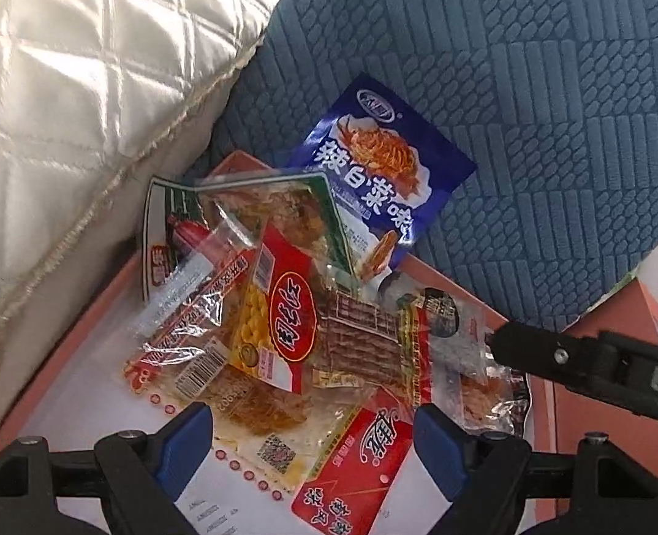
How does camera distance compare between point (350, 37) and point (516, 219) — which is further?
point (516, 219)

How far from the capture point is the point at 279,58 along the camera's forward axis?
284 mm

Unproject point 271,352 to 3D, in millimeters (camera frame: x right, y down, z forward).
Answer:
(-29, 43, 230)

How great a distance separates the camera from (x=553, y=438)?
0.340 m

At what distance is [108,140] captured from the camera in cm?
15.1

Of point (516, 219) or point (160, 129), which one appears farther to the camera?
point (516, 219)

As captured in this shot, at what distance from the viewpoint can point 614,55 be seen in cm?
25.0

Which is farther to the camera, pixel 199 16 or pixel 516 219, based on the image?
pixel 516 219

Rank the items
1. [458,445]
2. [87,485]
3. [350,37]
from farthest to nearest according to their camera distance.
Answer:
[350,37], [458,445], [87,485]

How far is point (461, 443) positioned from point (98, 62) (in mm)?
179

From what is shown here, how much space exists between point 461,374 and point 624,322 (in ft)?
0.570

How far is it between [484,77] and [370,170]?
0.107m

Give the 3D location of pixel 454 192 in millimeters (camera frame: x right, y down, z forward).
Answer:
(98, -60, 349)

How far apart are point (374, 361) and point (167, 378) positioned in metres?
0.120

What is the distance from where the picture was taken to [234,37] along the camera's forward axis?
0.789 feet

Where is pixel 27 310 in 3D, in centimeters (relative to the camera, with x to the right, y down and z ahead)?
(-10.0, 1.2, 13.0)

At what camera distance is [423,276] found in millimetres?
360

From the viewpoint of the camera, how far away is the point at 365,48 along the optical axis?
0.291 metres

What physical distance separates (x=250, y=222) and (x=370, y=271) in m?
0.090

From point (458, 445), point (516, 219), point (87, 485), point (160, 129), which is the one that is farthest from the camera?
point (516, 219)

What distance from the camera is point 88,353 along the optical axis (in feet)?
0.657

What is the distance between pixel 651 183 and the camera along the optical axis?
0.961 feet

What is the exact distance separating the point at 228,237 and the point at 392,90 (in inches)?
6.28
